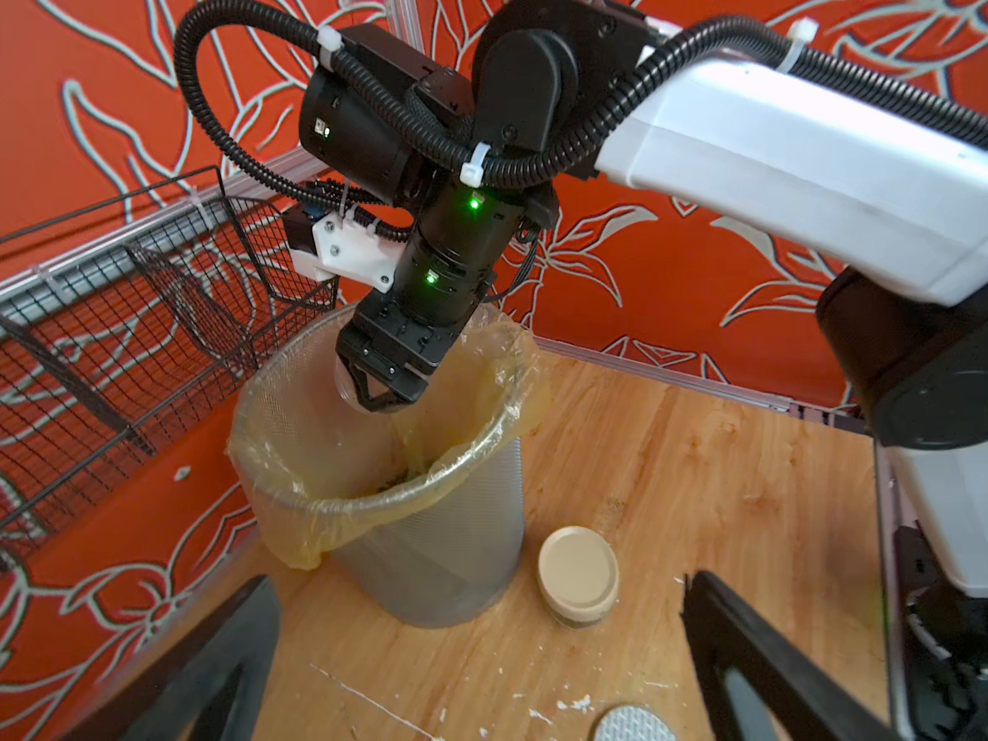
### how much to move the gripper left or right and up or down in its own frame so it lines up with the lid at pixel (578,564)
right: 4.1 inches, down: 11.0 inches

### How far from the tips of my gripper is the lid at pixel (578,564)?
~14.8 inches

